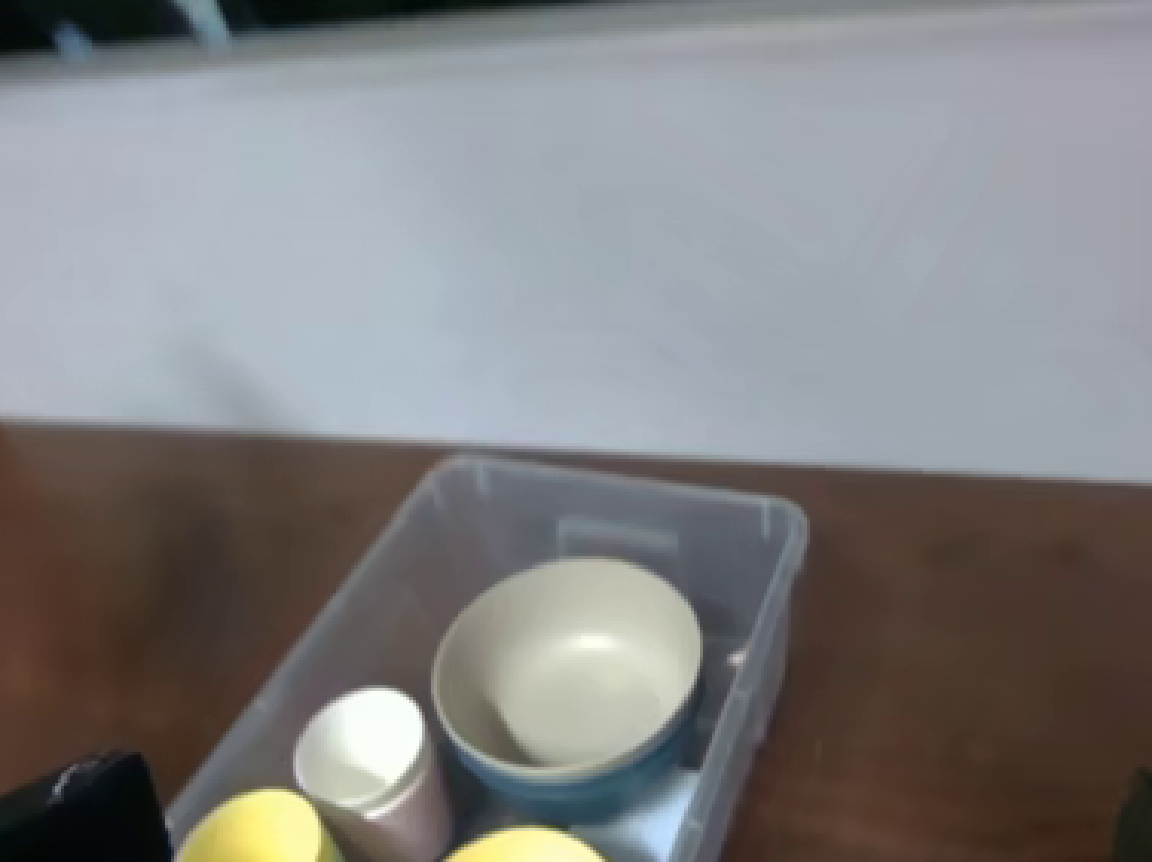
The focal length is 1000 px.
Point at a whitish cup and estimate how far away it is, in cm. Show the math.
Location: (368, 762)
Opposite edges: (323, 811), (435, 755)
Span in the image = √((435 − 323)² + (811 − 755)²) = 125 px
True span ≈ 6.7 cm
Depth = focal length × true span / span in the image = 1000 × 6.7 / 125 = 53.6 cm
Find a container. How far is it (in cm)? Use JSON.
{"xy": [496, 515], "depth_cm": 72.7}
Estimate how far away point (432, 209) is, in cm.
80.4
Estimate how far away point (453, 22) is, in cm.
73.8
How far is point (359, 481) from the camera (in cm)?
96.9
